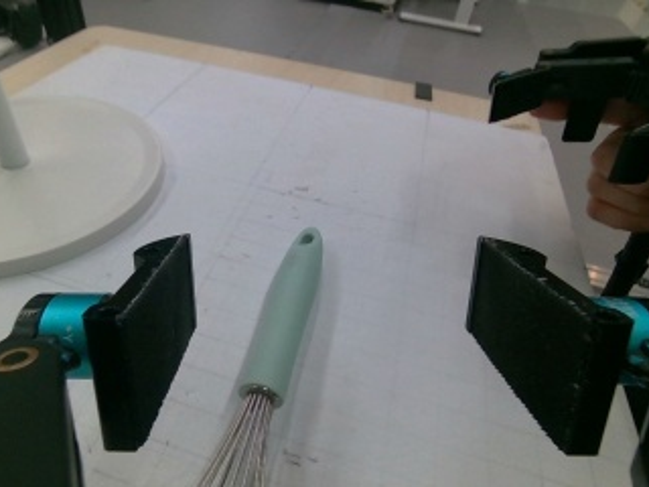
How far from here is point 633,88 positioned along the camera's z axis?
257mm

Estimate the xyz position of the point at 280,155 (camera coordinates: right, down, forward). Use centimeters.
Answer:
(-3.8, -7.6, 37.7)

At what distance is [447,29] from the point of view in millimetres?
2707

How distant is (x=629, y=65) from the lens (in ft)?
0.837

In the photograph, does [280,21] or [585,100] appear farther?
[280,21]

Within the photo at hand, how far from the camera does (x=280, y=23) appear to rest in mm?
2442

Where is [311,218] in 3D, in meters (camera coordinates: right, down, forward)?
(-0.010, -0.018, 0.322)

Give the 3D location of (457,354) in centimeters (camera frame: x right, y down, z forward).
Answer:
(7.5, 6.3, 25.5)

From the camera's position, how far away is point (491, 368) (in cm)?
25.1

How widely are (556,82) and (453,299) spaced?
0.139 m

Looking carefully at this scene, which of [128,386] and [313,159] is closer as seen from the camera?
[128,386]

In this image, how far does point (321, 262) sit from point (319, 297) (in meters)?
0.021

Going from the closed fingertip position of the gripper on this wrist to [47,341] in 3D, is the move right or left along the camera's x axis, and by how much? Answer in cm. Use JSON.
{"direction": "left", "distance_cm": 4.3}

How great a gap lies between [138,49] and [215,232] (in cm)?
37.2

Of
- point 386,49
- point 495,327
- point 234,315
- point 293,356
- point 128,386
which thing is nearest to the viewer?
point 128,386

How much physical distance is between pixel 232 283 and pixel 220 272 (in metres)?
0.012

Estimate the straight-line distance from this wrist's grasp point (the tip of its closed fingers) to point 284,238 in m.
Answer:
0.191

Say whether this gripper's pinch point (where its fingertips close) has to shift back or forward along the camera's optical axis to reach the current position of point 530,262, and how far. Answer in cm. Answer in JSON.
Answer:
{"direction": "back", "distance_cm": 2.6}

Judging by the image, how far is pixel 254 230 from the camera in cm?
30.4

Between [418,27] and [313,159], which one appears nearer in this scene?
[313,159]

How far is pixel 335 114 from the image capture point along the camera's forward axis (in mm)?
443

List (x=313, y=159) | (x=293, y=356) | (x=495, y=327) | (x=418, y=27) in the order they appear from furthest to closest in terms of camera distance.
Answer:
(x=418, y=27)
(x=313, y=159)
(x=293, y=356)
(x=495, y=327)

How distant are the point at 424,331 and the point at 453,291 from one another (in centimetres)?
4.3

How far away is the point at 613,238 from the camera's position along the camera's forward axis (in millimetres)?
1374

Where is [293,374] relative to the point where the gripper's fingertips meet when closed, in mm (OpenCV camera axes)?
(-17, 61, 115)

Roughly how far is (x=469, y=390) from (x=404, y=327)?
0.048m

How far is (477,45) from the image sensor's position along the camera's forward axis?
256.2cm
